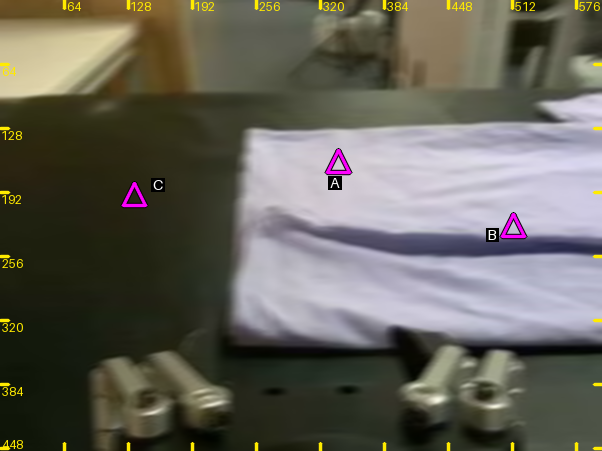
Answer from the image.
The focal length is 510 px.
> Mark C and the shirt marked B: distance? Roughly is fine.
299 mm.
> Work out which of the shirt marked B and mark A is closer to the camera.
The shirt marked B.
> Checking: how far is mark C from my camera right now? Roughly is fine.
425 mm.
